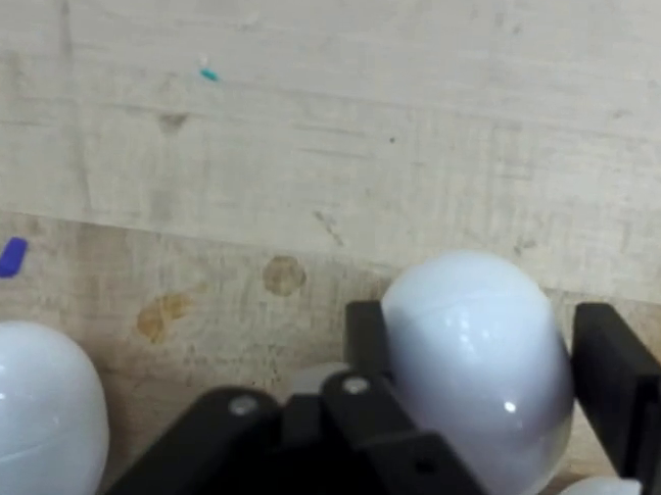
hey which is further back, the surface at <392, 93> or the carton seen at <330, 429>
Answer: no carton in view
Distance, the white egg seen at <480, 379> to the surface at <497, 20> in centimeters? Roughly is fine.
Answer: 11
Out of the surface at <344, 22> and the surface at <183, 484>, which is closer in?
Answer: surface at <183, 484>
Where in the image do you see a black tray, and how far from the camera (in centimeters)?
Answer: not in frame
